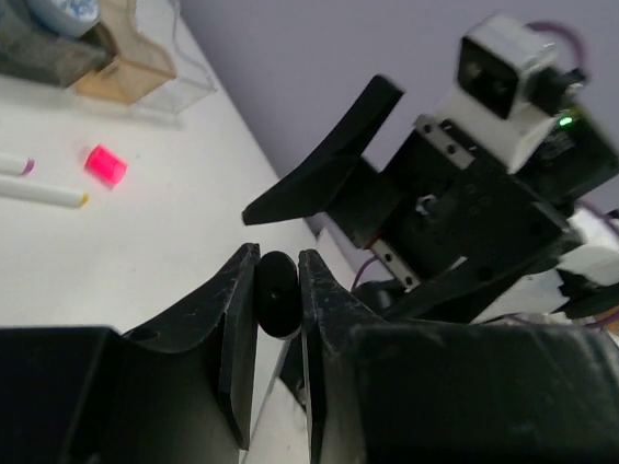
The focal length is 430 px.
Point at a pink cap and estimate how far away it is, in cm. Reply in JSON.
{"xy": [102, 163], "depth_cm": 37.9}
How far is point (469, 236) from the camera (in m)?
0.236
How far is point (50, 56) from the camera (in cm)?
34.2
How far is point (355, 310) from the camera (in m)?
0.087
